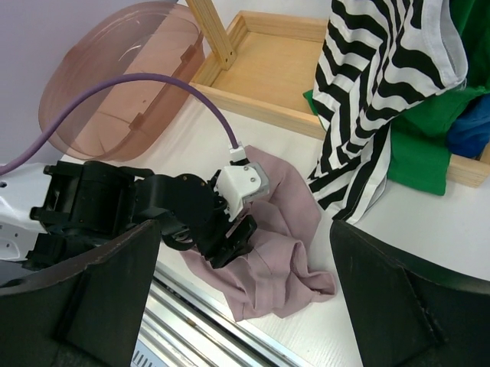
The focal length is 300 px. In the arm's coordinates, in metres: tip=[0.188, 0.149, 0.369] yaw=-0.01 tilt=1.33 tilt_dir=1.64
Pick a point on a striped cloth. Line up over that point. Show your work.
Striped cloth: at (393, 53)
Going straight down, the gripper lands at: (321, 293)
Gap right in the picture ≈ 0.115 m
Gap up in the picture ≈ 0.183 m
Picture right, in the arm's axes = (cos(yaw), sin(yaw)) = (cos(-0.01), sin(-0.01)) = (1.000, -0.010)
Picture up, in the arm's axes = (-sin(yaw), cos(yaw)) = (0.010, 1.000)
Move = gap right × picture right + gap up × picture up = 0.115 × (1.000, -0.010) + 0.183 × (0.010, 1.000) = (0.117, 0.182) m
Goal = tip + move = (0.188, 0.149) + (0.117, 0.182) = (0.305, 0.331) m
Distance to move = √(0.117² + 0.182²) = 0.216 m
Lined up before moving (within 0.02 m)? 0.216 ≥ 0.02, so no
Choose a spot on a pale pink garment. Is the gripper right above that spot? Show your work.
Pale pink garment: at (268, 280)
Going straight down, the gripper lands at: (321, 293)
Gap right in the picture ≈ -0.070 m
Gap up in the picture ≈ 0.017 m
Picture right, in the arm's axes = (cos(yaw), sin(yaw)) = (cos(-0.01), sin(-0.01)) = (1.000, -0.010)
Picture up, in the arm's axes = (-sin(yaw), cos(yaw)) = (0.010, 1.000)
Move = gap right × picture right + gap up × picture up = -0.070 × (1.000, -0.010) + 0.017 × (0.010, 1.000) = (-0.070, 0.018) m
Goal = tip + move = (0.188, 0.149) + (-0.070, 0.018) = (0.118, 0.167) m
Distance to move = √((-0.070)² + 0.018²) = 0.072 m
Lined up (within 0.02 m)? 0.072 ≥ 0.02, so no
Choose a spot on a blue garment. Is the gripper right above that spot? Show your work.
Blue garment: at (468, 135)
Going straight down, the gripper lands at: (321, 293)
Gap right in the picture ≈ 0.224 m
Gap up in the picture ≈ 0.185 m
Picture right, in the arm's axes = (cos(yaw), sin(yaw)) = (cos(-0.01), sin(-0.01)) = (1.000, -0.010)
Picture up, in the arm's axes = (-sin(yaw), cos(yaw)) = (0.010, 1.000)
Move = gap right × picture right + gap up × picture up = 0.224 × (1.000, -0.010) + 0.185 × (0.010, 1.000) = (0.226, 0.183) m
Goal = tip + move = (0.188, 0.149) + (0.226, 0.183) = (0.414, 0.332) m
Distance to move = √(0.226² + 0.183²) = 0.291 m
Lined up (within 0.02 m)? 0.291 ≥ 0.02, so no
